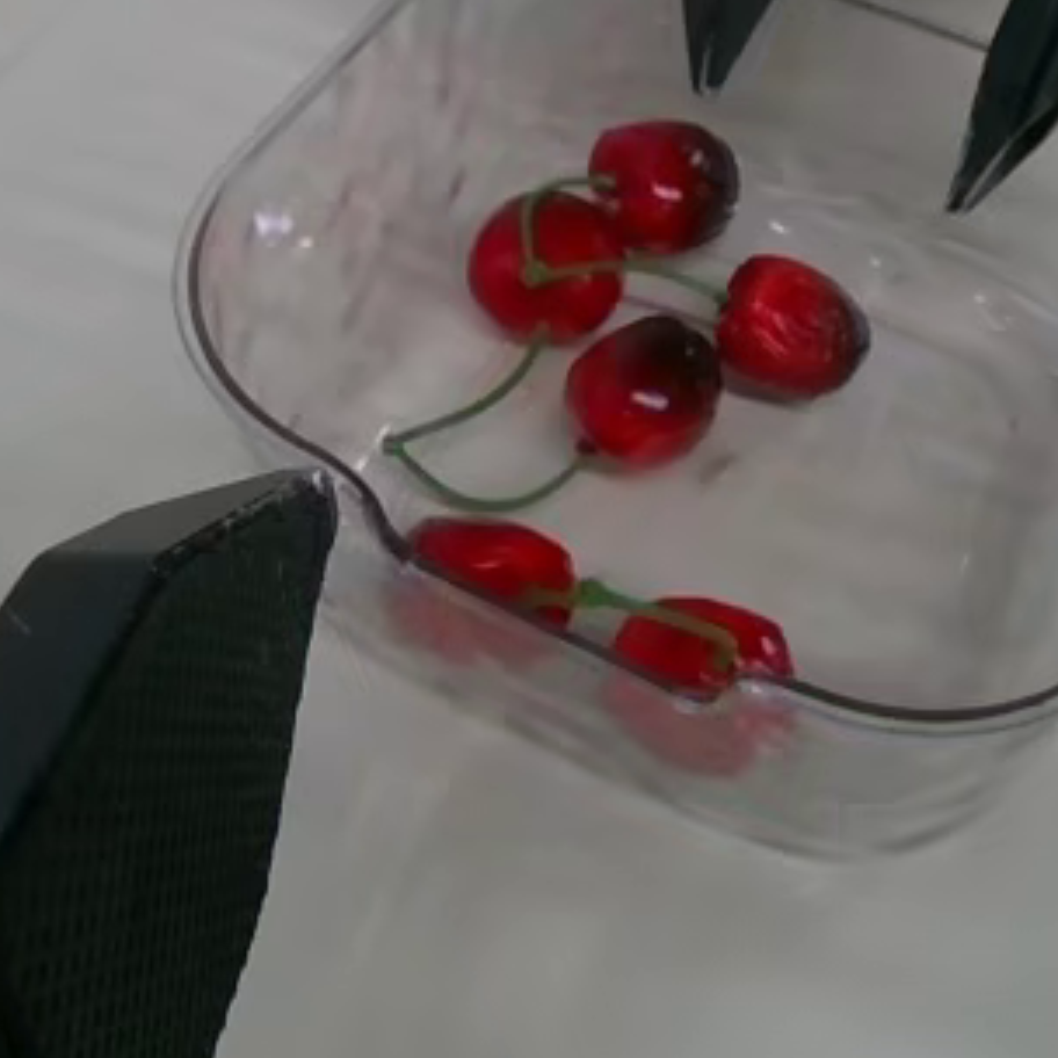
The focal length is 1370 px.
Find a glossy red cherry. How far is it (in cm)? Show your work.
Pixel: (645, 388)
Opposite edges: (571, 420), (719, 366)
Span in the image = sqrt((719 - 571)^2 + (420 - 366)^2) = 158 px
True span: about 2.9 cm
Distance from the camera = focal length * true span / span in the image = 1370 * 2.9 / 158 = 25.1 cm
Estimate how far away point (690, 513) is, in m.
0.26
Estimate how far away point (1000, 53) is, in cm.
21.3
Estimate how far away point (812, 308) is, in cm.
27.2
